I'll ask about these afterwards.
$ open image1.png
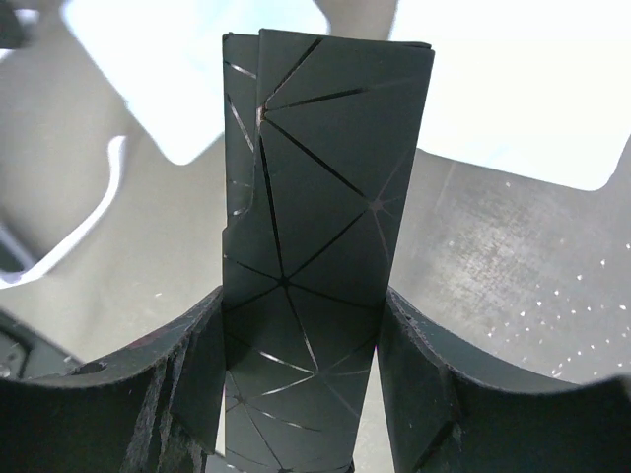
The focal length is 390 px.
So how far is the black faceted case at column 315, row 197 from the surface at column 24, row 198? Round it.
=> 0.31 meters
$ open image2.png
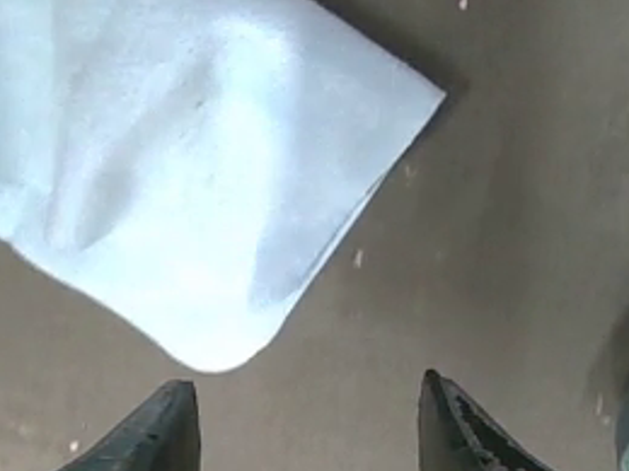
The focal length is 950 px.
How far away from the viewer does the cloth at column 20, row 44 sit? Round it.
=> 0.17 meters
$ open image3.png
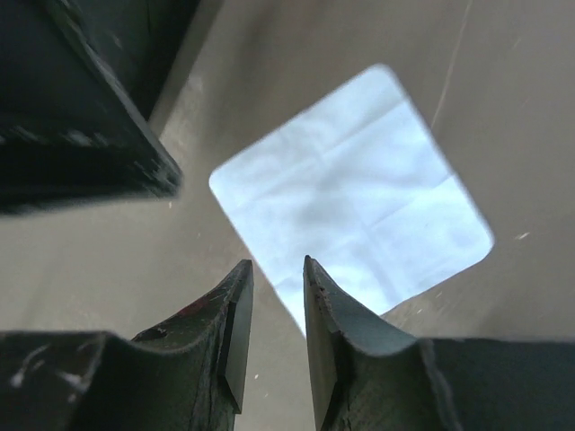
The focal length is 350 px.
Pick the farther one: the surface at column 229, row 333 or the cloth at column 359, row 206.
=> the cloth at column 359, row 206
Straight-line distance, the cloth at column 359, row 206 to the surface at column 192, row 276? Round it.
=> 0.12 meters
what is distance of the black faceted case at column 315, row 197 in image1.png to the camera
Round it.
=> 0.11 meters
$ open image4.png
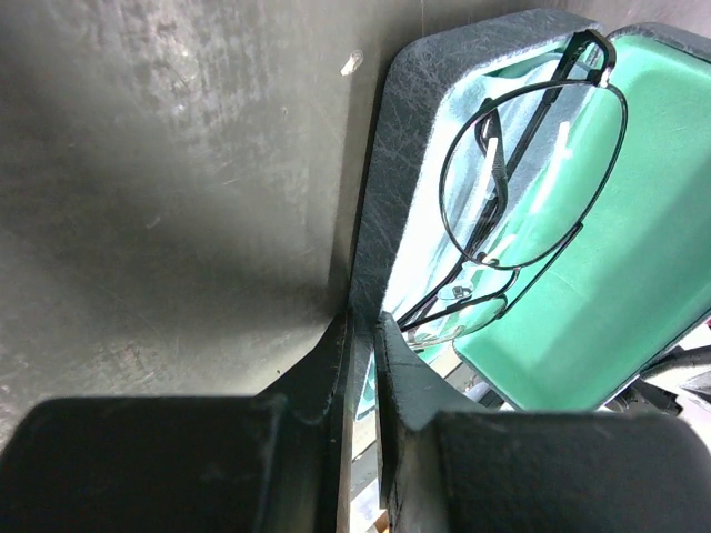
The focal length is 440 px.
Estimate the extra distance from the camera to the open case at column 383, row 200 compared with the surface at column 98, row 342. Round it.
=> 0.02 meters
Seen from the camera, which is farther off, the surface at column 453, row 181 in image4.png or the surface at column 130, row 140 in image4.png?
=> the surface at column 453, row 181 in image4.png
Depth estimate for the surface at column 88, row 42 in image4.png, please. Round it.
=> 0.05 meters
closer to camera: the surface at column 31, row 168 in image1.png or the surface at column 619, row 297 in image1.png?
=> the surface at column 619, row 297 in image1.png
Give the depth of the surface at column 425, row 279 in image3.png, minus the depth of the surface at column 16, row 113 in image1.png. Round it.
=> -0.07 meters
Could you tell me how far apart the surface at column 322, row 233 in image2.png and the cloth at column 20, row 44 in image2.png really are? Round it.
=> 0.06 meters
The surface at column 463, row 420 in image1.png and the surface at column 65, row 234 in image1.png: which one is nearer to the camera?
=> the surface at column 463, row 420 in image1.png
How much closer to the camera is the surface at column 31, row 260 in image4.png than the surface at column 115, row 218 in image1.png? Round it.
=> 0.23 meters
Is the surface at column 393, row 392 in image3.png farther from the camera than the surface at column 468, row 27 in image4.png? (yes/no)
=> no
